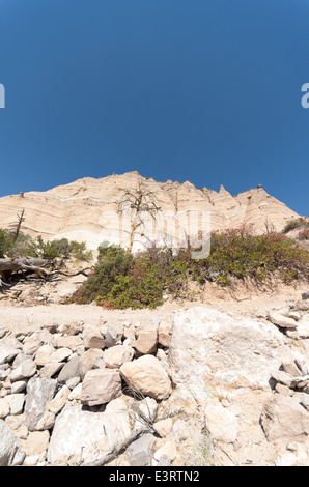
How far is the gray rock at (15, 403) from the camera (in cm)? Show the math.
Opposite edges: (15, 393), (15, 415)
Physical size ≈ 32.9 cm
Apparent size = 415 - 393 = 22 px
Focal length ≈ 170 px
Distance from the camera = focal length × physical size / apparent size = 170 × 32.9 / 22 = 254.2 cm
